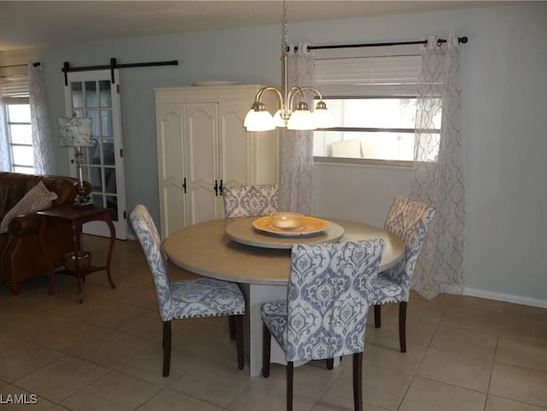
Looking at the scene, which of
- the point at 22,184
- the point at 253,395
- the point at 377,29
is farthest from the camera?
the point at 22,184

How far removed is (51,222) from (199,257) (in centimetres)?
219

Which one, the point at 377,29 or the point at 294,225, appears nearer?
the point at 294,225

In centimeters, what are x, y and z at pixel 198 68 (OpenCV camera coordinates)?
(-79, -143, 483)

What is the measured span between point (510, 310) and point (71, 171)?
5.22 meters

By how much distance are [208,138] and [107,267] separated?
4.90 feet

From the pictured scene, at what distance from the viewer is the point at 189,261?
2.44 m

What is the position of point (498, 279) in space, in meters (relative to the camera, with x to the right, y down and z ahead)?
(1.86, 0.61, 3.78)

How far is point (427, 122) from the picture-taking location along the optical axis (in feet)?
12.2

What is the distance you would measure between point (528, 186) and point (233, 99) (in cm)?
257

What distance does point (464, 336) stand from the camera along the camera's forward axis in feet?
10.4

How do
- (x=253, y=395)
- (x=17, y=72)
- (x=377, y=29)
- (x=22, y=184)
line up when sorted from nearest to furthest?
(x=253, y=395) → (x=377, y=29) → (x=22, y=184) → (x=17, y=72)

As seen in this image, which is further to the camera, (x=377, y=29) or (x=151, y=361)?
(x=377, y=29)

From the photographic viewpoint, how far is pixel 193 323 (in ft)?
11.0

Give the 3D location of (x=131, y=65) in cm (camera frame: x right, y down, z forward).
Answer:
(-159, -155, 515)

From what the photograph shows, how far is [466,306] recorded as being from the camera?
3.66 m

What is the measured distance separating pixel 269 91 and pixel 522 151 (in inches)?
85.5

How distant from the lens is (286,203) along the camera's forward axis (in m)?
4.33

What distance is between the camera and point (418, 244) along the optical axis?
2771 millimetres

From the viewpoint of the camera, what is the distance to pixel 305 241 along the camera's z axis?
2.66 meters

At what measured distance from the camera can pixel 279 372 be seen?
269 centimetres

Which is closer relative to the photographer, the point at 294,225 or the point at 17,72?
the point at 294,225

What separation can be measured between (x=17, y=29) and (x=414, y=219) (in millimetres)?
4271
